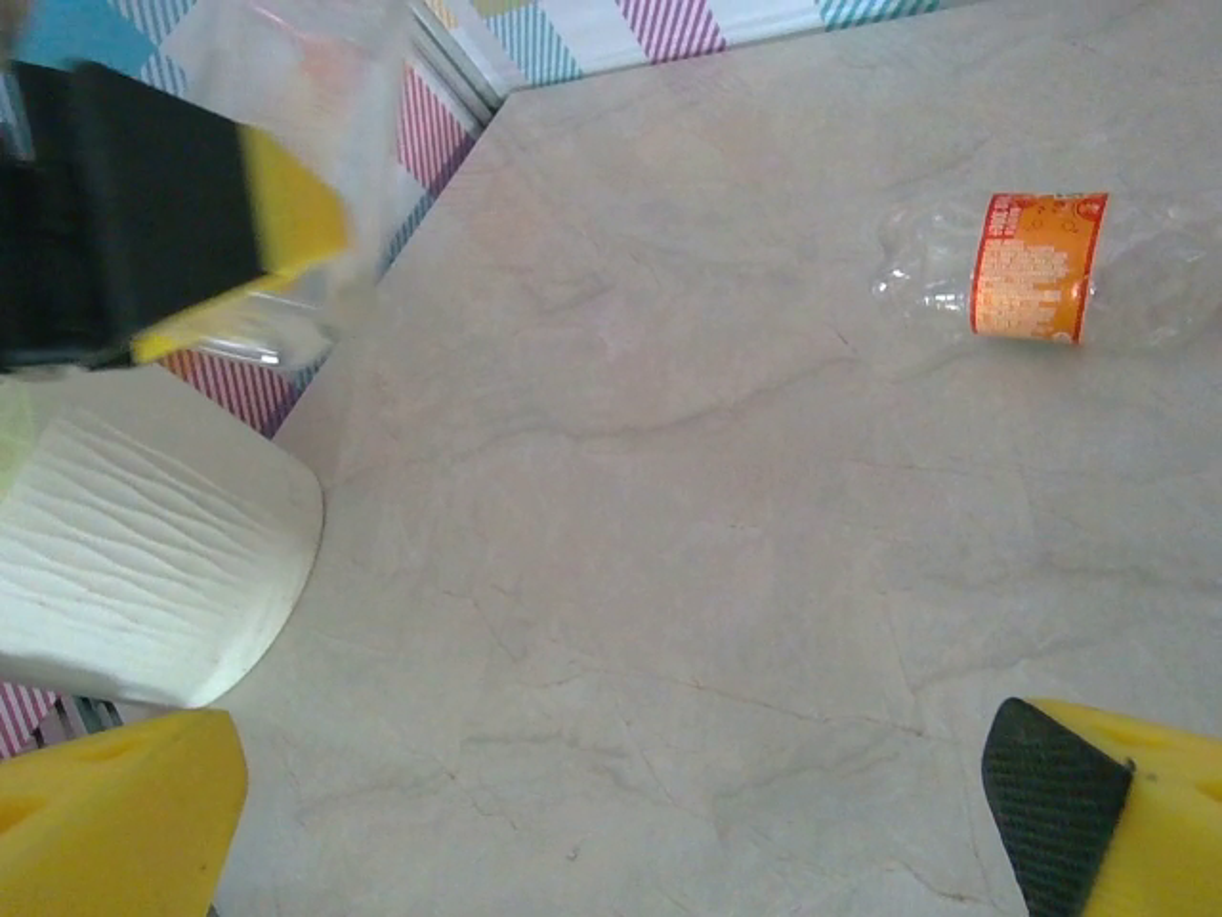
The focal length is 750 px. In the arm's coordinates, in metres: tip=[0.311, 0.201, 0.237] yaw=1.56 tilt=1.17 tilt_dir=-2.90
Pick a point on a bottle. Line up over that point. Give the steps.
Bottle: at (1117, 272)
Going straight down, the gripper lands at: (963, 915)
Gap right in the image: about 0.120 m
Gap up in the image: about 0.197 m
Image right, in the arm's axes = (cos(yaw), sin(yaw)) = (cos(1.56), sin(1.56)) = (0.011, 1.000)
Image up, in the arm's axes = (-sin(yaw), cos(yaw)) = (-1.000, 0.011)
Move = gap right * image right + gap up * image up = 0.120 * (0.011, 1.000) + 0.197 * (-1.000, 0.011) = (-0.196, 0.122) m
New position = tip + move = (0.311, 0.201) + (-0.196, 0.122) = (0.115, 0.323) m
Length of the move = sqrt((-0.196)^2 + 0.122^2) = 0.231 m
Already lined up (within 0.02 m)? 0.231 >= 0.02, so no
